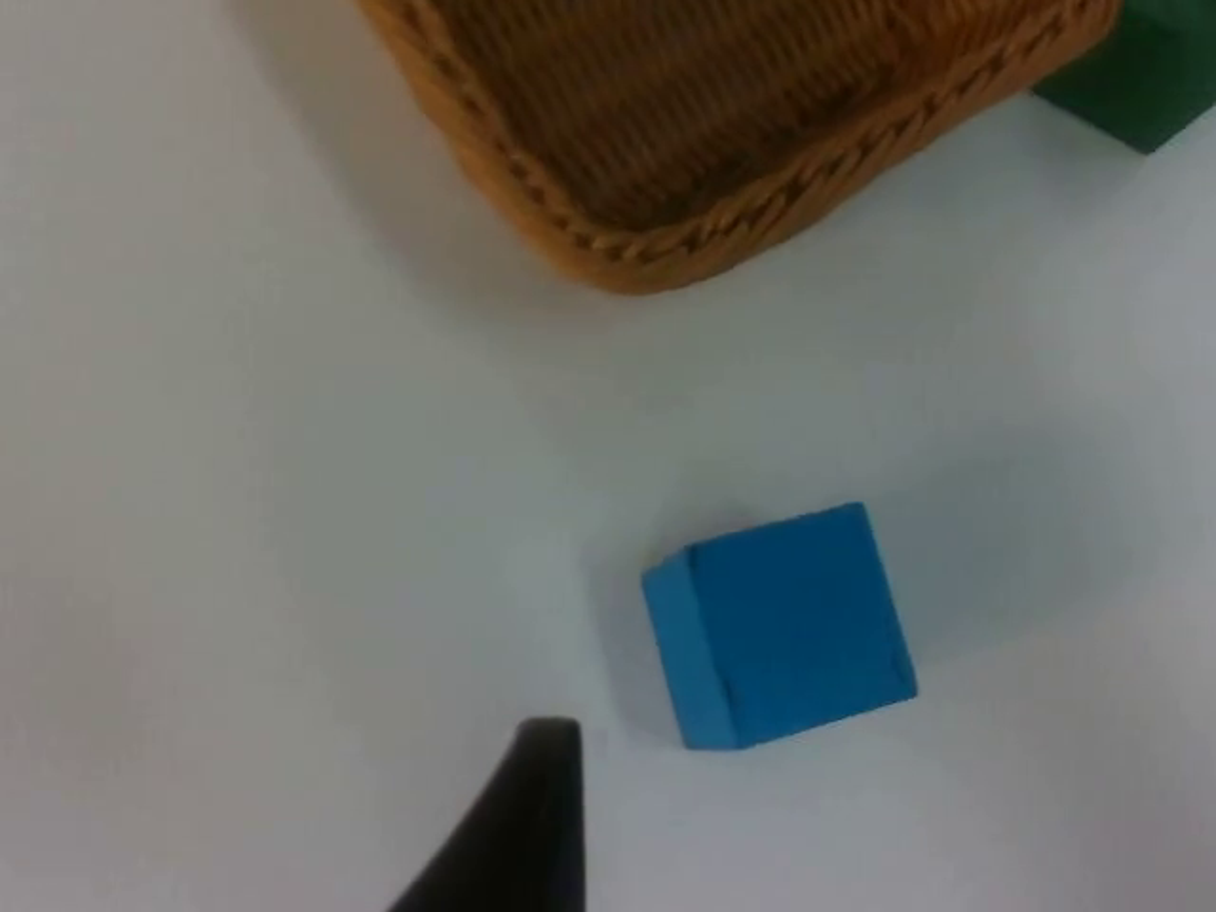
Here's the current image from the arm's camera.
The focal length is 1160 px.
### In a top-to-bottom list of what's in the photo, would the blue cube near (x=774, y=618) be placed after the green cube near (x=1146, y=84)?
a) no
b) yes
b

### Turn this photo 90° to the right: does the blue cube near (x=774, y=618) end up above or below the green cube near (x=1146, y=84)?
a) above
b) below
a

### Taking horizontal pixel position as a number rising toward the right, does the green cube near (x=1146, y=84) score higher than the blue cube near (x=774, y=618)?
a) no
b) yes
b

